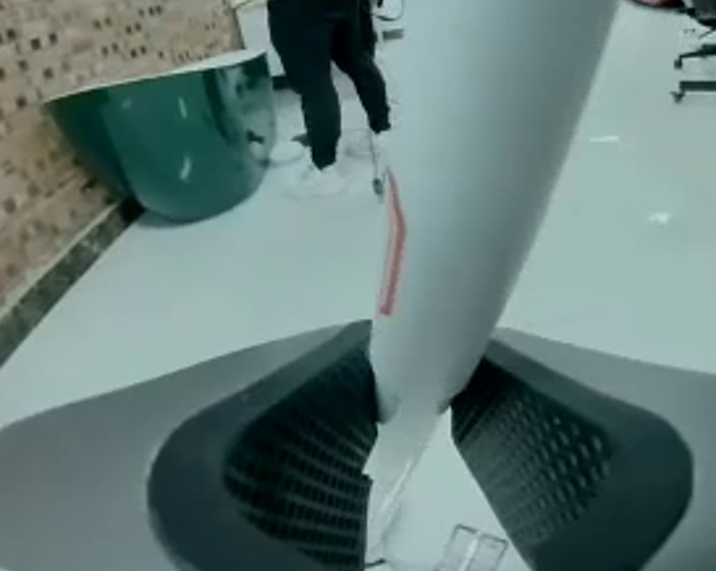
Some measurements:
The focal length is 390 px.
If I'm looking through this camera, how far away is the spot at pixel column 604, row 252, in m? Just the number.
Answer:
0.975
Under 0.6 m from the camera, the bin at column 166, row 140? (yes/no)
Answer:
No
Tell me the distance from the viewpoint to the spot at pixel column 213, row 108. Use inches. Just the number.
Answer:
50.3
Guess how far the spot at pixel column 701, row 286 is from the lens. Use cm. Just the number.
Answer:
79.8
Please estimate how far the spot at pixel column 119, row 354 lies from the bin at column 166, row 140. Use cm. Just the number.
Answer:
68.6
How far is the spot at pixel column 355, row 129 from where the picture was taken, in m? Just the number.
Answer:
2.007
